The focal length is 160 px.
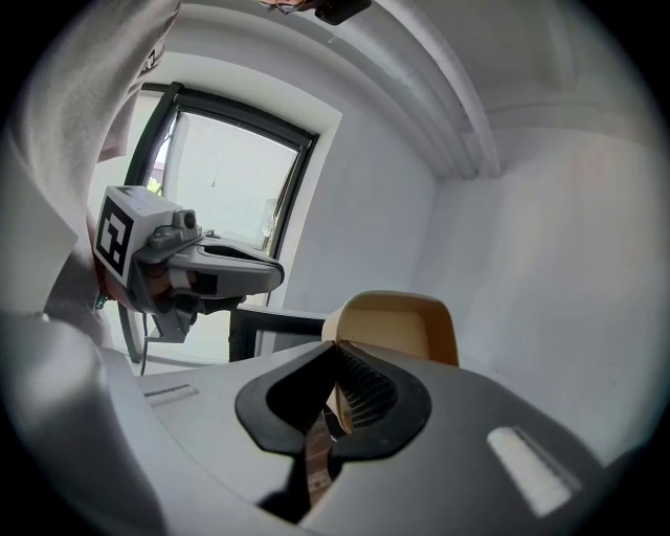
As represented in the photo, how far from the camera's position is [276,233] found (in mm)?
844

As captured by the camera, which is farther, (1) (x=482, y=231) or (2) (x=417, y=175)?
(2) (x=417, y=175)

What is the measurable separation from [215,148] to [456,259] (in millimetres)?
1614

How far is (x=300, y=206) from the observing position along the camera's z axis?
0.719 m

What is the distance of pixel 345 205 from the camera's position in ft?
2.323

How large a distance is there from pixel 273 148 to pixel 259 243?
643 mm

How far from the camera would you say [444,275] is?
2.908 ft

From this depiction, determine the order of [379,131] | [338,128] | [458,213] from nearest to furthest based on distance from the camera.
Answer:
[338,128], [379,131], [458,213]

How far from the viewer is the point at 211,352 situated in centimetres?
87.5

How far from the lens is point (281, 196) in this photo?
0.922 metres

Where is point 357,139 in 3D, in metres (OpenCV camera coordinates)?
(0.102, -0.632, 0.654)

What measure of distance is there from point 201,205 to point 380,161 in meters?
1.090

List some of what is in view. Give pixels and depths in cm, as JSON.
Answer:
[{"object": "tan food container", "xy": [403, 327], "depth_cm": 15.1}]

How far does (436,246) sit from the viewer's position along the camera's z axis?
95.8 centimetres

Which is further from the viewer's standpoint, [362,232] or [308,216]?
[362,232]

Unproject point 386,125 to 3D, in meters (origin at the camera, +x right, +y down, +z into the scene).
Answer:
(0.286, -0.817, 0.702)

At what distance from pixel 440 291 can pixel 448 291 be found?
54 millimetres

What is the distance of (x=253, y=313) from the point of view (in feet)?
1.103
